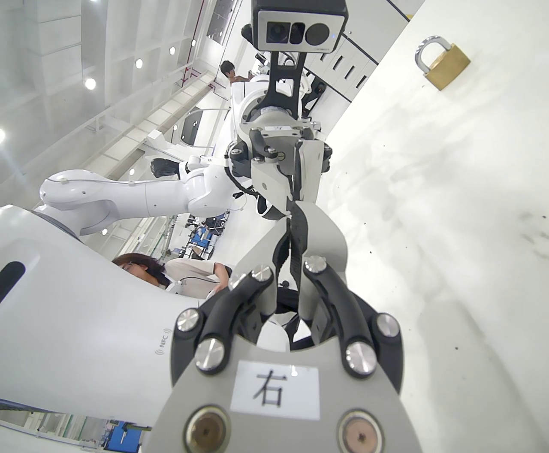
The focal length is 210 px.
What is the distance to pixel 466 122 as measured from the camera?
0.202 metres

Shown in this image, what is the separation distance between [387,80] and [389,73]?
0.019 meters

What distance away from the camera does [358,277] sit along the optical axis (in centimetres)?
26.4

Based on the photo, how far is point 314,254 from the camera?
97 millimetres

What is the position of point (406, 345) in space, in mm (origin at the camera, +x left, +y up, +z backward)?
(-112, -116, -178)

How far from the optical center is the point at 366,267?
25.6cm

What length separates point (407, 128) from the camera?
11.08 inches

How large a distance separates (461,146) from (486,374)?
194mm

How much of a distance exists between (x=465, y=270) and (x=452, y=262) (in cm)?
1.2

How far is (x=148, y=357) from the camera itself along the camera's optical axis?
0.290 meters

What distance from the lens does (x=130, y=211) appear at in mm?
426

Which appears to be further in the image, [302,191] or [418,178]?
[418,178]

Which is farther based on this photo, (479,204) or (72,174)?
(72,174)

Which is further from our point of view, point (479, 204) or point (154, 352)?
point (154, 352)

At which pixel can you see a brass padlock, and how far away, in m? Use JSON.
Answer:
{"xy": [448, 64], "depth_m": 0.227}

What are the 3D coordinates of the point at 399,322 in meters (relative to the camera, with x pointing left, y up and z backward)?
(-0.113, -0.102, -0.192)

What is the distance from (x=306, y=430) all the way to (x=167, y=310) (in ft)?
1.271

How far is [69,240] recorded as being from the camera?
328mm
